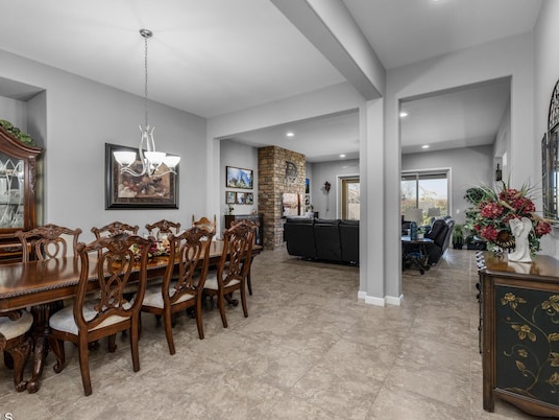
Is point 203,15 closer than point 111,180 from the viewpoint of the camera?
Yes

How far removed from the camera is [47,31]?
274cm

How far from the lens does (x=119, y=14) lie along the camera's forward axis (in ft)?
8.27

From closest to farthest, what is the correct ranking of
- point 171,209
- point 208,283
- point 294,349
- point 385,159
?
1. point 294,349
2. point 208,283
3. point 385,159
4. point 171,209

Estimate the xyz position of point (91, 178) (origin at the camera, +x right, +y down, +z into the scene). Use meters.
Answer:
(-2.41, -0.41, 3.82)

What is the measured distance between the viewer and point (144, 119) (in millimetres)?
4380

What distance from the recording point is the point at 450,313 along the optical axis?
3.25 meters

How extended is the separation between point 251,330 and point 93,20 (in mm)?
3068

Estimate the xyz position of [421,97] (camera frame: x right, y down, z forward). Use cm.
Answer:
(161, -127, 348)

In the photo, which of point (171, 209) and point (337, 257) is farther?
point (337, 257)

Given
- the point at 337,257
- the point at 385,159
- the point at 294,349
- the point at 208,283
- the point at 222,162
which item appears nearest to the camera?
the point at 294,349

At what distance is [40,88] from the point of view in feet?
11.0

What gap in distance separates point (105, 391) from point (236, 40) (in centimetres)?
306

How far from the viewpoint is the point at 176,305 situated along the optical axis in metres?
2.46

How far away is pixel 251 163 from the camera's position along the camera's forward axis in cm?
793

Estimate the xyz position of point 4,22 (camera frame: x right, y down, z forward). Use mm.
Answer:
(-2409, -1639, 2614)

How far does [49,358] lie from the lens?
2242 millimetres

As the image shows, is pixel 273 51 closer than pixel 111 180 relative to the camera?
Yes

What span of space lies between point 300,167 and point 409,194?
11.1ft

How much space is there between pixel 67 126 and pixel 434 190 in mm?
8857

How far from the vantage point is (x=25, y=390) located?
1.83 metres

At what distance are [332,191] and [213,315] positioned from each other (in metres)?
8.04

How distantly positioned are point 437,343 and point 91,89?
471 cm
